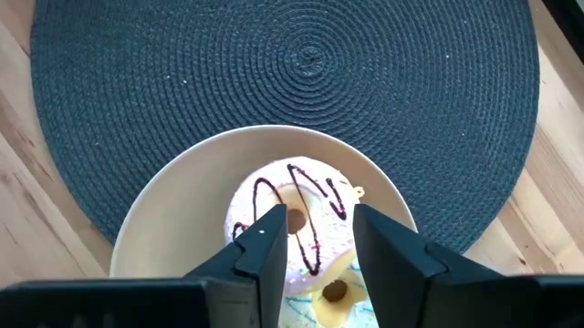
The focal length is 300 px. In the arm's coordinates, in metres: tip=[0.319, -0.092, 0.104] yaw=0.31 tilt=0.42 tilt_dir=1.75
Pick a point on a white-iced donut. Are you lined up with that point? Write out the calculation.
White-iced donut: at (294, 219)
Going straight down, the gripper lands at: (307, 203)
Error right in the picture ≈ -0.008 m
Error up in the picture ≈ -0.009 m
Picture right, in the arm's axes = (cos(yaw), sin(yaw)) = (cos(0.31), sin(0.31)) = (0.952, 0.305)
Picture up, in the arm's axes = (-sin(yaw), cos(yaw)) = (-0.305, 0.952)
Move = error right × picture right + error up × picture up = -0.008 × (0.952, 0.305) + (-0.009) × (-0.305, 0.952) = (-0.005, -0.011) m
Goal = tip + move = (0.319, -0.092) + (-0.005, -0.011) = (0.314, -0.103) m
Distance to move = √((-0.005)² + (-0.011)²) = 0.012 m
Lined up (within 0.02 m)? 0.012 < 0.02, so yes
